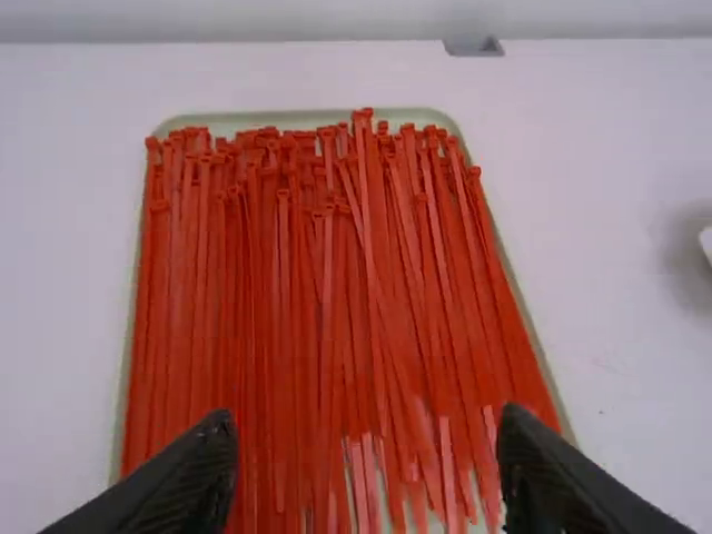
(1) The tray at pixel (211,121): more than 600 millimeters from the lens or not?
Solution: no
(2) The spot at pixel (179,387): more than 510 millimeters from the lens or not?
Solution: no
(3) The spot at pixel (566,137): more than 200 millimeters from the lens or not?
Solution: yes
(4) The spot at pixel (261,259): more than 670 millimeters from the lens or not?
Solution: no
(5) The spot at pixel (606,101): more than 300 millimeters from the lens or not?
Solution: yes
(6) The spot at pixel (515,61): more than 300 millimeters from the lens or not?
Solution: yes
